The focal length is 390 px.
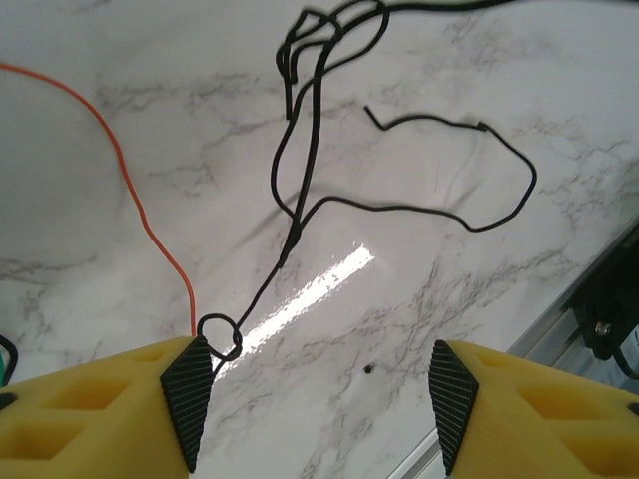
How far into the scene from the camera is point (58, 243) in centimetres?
15.9

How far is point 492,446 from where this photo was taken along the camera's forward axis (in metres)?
0.06

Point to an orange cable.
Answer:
[132, 190]

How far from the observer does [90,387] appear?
0.07 m

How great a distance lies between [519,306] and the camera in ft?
0.93

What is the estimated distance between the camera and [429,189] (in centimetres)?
23.9

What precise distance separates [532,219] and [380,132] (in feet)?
0.47

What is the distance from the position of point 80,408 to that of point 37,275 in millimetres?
116

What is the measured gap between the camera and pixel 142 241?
0.567 ft

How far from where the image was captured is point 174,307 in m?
0.18

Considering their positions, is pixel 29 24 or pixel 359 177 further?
pixel 359 177

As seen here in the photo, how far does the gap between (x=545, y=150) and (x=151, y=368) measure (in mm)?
301

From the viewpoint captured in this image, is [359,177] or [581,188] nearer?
[359,177]

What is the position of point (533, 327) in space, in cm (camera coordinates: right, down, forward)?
(16.4, 6.8, 29.3)

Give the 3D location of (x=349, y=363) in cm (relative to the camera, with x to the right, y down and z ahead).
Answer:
(1.9, 7.2, 22.5)

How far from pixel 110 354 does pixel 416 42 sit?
231 mm

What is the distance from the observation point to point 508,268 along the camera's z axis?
276mm

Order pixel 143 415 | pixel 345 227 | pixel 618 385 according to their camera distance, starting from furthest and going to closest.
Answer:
pixel 618 385 > pixel 345 227 > pixel 143 415
